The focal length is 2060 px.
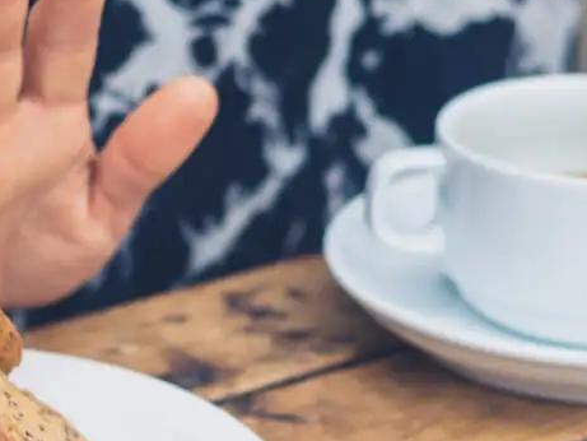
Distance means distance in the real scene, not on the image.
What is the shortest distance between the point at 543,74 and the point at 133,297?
13.0 inches

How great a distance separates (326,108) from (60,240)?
0.41 metres

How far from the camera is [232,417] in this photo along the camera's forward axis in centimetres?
88

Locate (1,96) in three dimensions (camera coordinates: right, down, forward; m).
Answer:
(-0.12, -0.05, 0.87)

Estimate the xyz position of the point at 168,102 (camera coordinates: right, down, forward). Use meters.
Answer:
(-0.05, -0.05, 0.90)

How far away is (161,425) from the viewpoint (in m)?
0.86

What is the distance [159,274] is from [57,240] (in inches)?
14.3

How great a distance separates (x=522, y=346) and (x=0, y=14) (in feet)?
0.93

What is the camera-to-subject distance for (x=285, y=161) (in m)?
1.34

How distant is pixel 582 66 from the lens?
1.47 meters

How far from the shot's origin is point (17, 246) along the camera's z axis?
965 millimetres

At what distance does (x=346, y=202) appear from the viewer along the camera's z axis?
137 cm

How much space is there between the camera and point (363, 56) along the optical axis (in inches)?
52.9

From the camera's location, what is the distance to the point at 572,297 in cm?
93

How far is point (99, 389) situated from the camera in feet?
2.93

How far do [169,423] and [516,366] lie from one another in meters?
0.17

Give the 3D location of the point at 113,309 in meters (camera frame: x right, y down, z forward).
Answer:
(-0.09, 0.05, 1.05)
